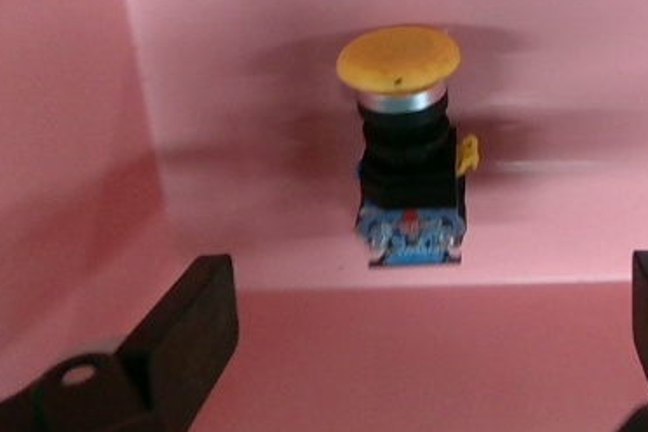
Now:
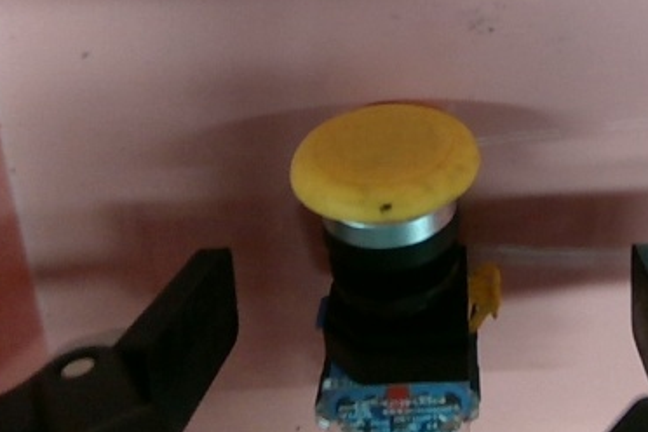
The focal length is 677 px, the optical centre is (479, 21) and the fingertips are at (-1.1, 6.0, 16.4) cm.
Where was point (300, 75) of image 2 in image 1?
[341, 9]
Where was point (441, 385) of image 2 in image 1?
[439, 211]
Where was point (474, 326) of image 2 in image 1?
[460, 172]
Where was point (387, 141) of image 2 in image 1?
[400, 46]
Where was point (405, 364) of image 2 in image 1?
[414, 195]
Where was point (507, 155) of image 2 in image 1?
[482, 62]
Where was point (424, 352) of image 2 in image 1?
[426, 186]
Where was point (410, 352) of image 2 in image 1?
[417, 188]
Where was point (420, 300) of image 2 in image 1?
[422, 151]
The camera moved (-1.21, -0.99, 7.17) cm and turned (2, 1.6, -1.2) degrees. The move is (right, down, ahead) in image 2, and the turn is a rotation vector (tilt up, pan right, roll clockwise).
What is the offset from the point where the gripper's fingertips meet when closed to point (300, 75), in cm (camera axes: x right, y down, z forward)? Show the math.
Same point in image 1: (341, 9)
Lens distortion: small
Corrected for the turn = (341, 9) rotated by (-2, -1.6, 1.2) degrees = (321, 30)
Parallax in y = 30 - 75 = -45 px
Pixels from centre = 30 - 21 = 9 px
Depth = (focal length * move down - pixels from centre * move ahead) / parallax = (677 * (-0.99) - 9 * 7.17) / (-45) = (-670.23 - 64.53) / (-45) = -734.76 / (-45) = 16.3 cm
Right of the camera = (x - centre x) * depth / focal length = (300 - 479) * 16.3 / 677 = -4.3 cm
Down from the camera = (y - centre y) * depth / focal length = (75 - 21) * 16.3 / 677 = 1.3 cm
Offset = (right, down, depth) - fingertips = (-4.3, 1.3, 16.3) - (-1.1, 6.0, 16.4) = (-3.2, -4.7, -0.1) cm
Between the fingers? no
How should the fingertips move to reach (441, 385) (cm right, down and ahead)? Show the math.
Same point in image 1: (439, 211)
Lens distortion: small
Corrected for the turn = (439, 211) rotated by (-2, -1.6, 1.2) degrees = (415, 236)
Parallax in y = 236 - 385 = -149 px
Pixels from centre = 236 - 21 = 215 px
Depth = (focal length * move down - pixels from centre * move ahead) / parallax = (677 * (-0.99) - 215 * 7.17) / (-149) = (-670.23 - 1541.55) / (-149) = -2211.78 / (-149) = 14.8 cm
Right of the camera = (x - centre x) * depth / focal length = (441 - 479) * 14.8 / 677 = -0.8 cm
Down from the camera = (y - centre y) * depth / focal length = (385 - 21) * 14.8 / 677 = 8.0 cm
Offset = (right, down, depth) - fingertips = (-0.8, 8.0, 14.8) - (-1.1, 6.0, 16.4) = (0.3, 2.0, -1.6) cm
Between the fingers? no
